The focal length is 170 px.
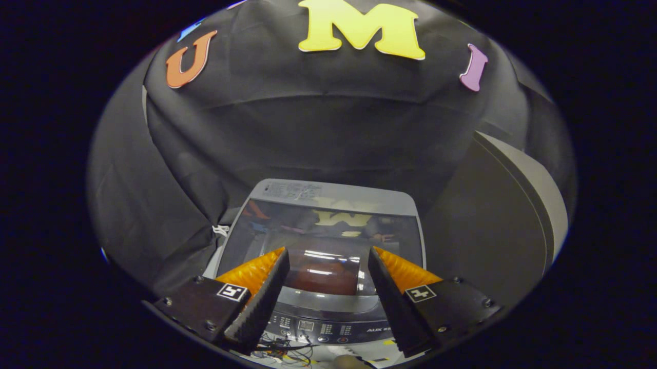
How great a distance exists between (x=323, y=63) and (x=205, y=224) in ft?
3.321

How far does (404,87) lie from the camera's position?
1.213 ft

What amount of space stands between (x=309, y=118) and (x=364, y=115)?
6.58 inches

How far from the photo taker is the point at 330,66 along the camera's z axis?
33.2 cm

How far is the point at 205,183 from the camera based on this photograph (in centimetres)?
64.3

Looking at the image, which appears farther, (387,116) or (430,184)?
(430,184)

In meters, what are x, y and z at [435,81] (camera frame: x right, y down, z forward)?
(0.321, -0.378, 0.333)

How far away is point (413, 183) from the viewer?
65.6cm

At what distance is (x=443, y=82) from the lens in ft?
1.075

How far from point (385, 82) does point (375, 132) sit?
0.196 metres

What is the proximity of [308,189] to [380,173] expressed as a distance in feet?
1.282

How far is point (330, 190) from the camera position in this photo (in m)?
0.309

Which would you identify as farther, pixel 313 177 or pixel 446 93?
pixel 313 177

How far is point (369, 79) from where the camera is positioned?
0.362 meters

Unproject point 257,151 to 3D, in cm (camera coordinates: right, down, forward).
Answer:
(-27.6, -14.7, 55.1)

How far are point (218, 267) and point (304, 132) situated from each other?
47.8 cm

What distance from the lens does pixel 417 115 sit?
439mm

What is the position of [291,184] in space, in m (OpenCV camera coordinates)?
(-0.084, -0.005, 0.325)

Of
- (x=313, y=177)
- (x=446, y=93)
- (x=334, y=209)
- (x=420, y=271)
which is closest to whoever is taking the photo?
(x=420, y=271)

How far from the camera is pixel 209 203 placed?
0.716 m

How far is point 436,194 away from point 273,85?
85.5 centimetres

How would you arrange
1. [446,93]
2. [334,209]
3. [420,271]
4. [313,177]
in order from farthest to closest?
[313,177], [446,93], [334,209], [420,271]

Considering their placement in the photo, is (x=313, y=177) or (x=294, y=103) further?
(x=313, y=177)
